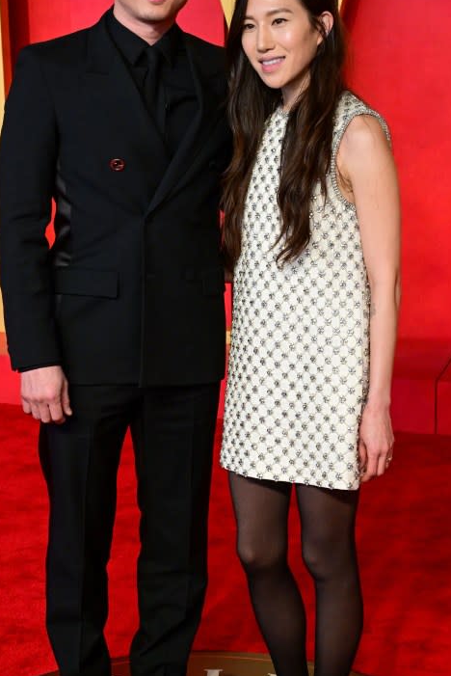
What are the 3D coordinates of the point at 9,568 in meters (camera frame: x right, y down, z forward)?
(-0.64, 0.68, 3.46)

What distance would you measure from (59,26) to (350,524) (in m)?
4.40

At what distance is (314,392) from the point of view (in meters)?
2.16

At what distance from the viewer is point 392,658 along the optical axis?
2873 millimetres

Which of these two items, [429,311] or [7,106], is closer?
[7,106]

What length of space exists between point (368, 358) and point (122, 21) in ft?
2.67

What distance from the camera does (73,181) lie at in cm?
224

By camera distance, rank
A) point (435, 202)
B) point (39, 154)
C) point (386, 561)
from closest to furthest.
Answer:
point (39, 154) → point (386, 561) → point (435, 202)

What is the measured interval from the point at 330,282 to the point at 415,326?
3.53 metres

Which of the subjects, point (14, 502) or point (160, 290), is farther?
point (14, 502)

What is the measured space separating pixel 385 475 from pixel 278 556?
2.07 metres

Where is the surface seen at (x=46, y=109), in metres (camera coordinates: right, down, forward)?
(-0.34, -0.43, 2.21)

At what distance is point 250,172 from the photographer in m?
2.21

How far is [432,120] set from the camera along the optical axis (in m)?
5.37

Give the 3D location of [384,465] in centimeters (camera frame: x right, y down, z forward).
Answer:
(29, 23, 216)

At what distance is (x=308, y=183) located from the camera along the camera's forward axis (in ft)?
6.81

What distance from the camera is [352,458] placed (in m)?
2.14

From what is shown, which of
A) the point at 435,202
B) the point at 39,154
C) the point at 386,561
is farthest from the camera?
the point at 435,202

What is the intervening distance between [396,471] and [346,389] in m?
2.24

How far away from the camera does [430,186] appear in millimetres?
5431

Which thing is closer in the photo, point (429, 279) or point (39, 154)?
point (39, 154)

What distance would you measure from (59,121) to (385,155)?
620mm

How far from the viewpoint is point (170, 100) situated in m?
2.31
